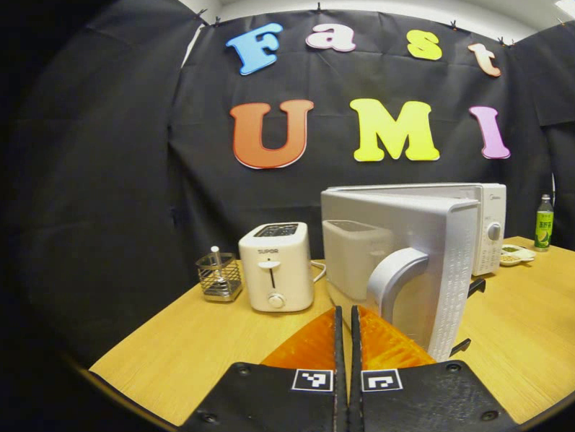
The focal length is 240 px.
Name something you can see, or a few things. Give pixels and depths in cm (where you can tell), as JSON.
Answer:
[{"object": "wire utensil holder", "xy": [219, 276]}, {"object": "curved door handle", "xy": [392, 283]}, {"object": "white toaster", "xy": [276, 266], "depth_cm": 39.0}, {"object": "wooden table", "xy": [543, 329]}, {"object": "microwave oven", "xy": [463, 223]}, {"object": "food tray", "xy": [514, 255], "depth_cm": 40.6}]

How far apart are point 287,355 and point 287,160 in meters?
0.790

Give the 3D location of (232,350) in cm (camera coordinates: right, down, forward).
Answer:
(-10.2, 23.0, 29.4)

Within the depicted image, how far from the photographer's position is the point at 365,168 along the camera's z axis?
2.560ft

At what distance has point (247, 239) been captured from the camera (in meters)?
0.424

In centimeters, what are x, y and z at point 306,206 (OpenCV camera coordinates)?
(6.7, -3.9, 82.5)

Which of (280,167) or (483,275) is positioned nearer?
(483,275)

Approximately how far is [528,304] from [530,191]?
871mm

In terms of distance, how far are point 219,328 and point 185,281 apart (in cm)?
60.1

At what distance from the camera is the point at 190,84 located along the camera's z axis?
0.822 m

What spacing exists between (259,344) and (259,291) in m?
0.116

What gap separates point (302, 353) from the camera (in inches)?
3.56

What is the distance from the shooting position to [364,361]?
7.7 centimetres

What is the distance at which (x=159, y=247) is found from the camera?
0.780 meters

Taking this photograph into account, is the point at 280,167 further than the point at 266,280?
Yes

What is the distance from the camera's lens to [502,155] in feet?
2.030

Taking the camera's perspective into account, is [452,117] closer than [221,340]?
No

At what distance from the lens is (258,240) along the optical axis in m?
0.413
